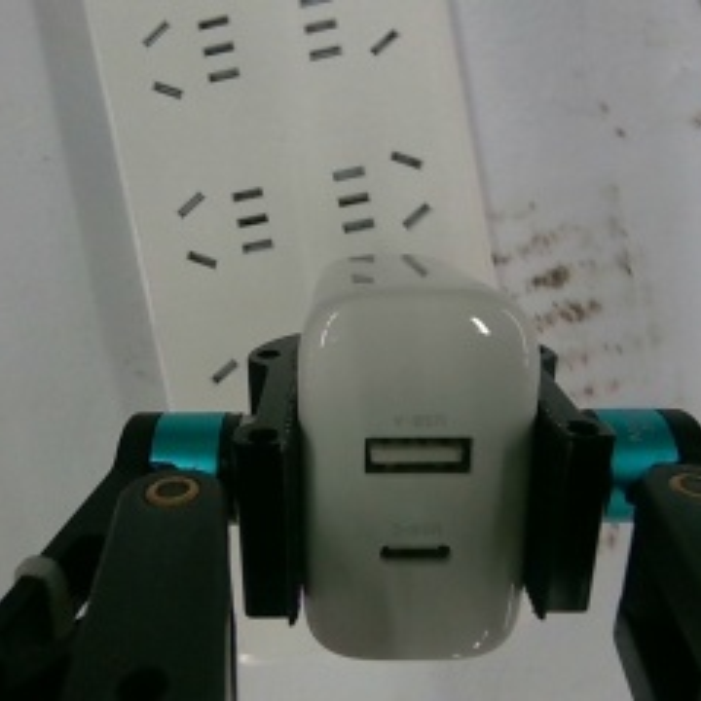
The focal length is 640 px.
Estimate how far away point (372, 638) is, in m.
0.089
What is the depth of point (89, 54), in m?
0.180
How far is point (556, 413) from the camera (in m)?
0.083
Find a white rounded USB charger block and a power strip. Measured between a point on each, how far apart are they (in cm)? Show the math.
White rounded USB charger block: pixel (419, 381), depth ≈ 8.1 cm
Power strip: pixel (290, 109), depth ≈ 15.3 cm
Offset in the image plane ≈ 6.5 cm
Depth offset = 15.3 - 8.1 = 7.2 cm
Distance = √(offset in the image plane² + depth offset²) = √(6.5² + 7.2²) = 9.7 cm
